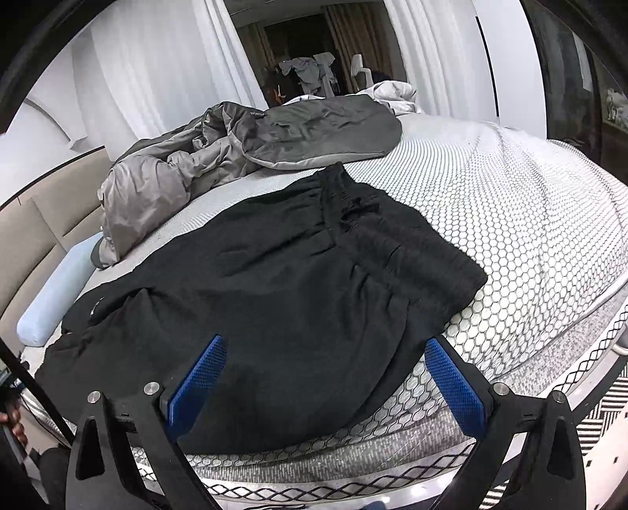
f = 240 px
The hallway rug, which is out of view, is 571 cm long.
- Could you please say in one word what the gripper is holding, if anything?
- Nothing
- Taking depth into account, what's the distance between the white patterned mattress at (510, 196) and the duvet at (177, 177)? Reply in plain English.
- The distance separating the white patterned mattress at (510, 196) and the duvet at (177, 177) is roughly 102.1 cm.
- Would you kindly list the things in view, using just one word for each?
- Bed, mattress, pants, duvet, headboard, pillow, curtains, gripper
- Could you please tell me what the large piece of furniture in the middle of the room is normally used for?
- It is normally used for sleeping or resting on.
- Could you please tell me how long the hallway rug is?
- 571 cm long
